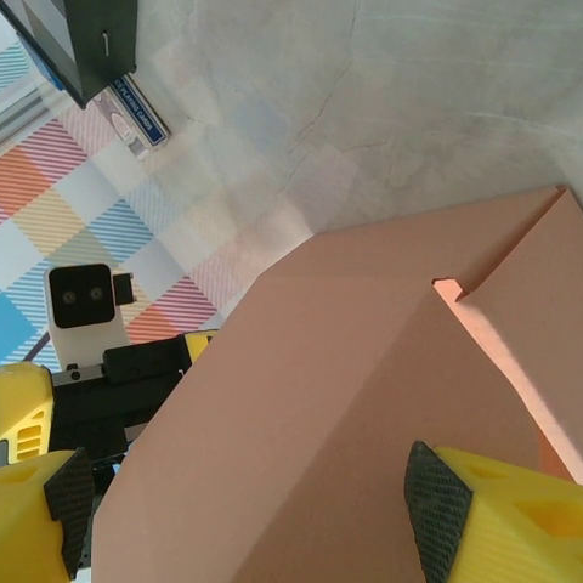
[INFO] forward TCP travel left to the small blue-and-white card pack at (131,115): 27.3 cm.
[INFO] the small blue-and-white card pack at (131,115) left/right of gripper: Left.
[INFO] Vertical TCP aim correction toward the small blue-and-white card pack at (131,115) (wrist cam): Up.
